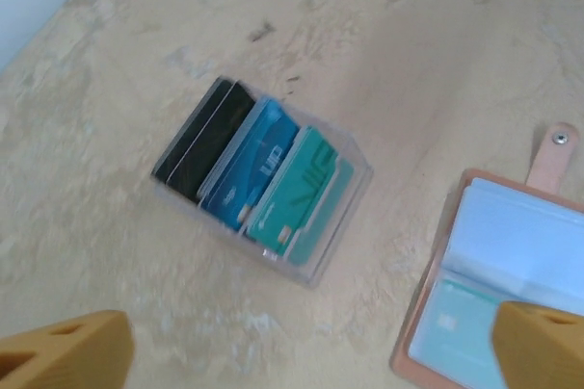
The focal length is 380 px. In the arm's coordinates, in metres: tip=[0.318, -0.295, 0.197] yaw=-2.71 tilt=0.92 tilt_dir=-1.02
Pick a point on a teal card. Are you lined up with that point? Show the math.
Teal card: at (463, 337)
Spot straight below the gripper: (348, 351)
Error right in the picture ~ 0.074 m
Error up in the picture ~ 0.008 m
Picture right, in the arm's axes = (cos(yaw), sin(yaw)) = (cos(-2.71), sin(-2.71)) = (-0.908, -0.418)
Picture up, in the arm's axes = (-sin(yaw), cos(yaw)) = (0.418, -0.908)
Move = error right * picture right + error up * picture up = 0.074 * (-0.908, -0.418) + 0.008 * (0.418, -0.908) = (-0.064, -0.038) m
Target = tip + move = (0.318, -0.295) + (-0.064, -0.038) = (0.254, -0.333) m
Distance to move = sqrt((-0.064)**2 + (-0.038)**2) = 0.074 m
Lined up (within 0.02 m)? 0.074 >= 0.02, so no
